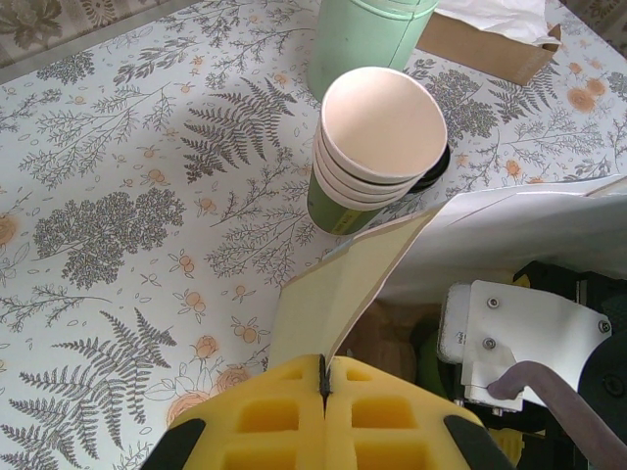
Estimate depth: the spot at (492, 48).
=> Roughly 46.8 cm.
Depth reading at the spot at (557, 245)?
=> Maybe 18.2 cm.
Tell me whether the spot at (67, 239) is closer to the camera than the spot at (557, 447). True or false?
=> false
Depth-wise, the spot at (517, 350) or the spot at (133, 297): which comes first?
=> Looks like the spot at (517, 350).
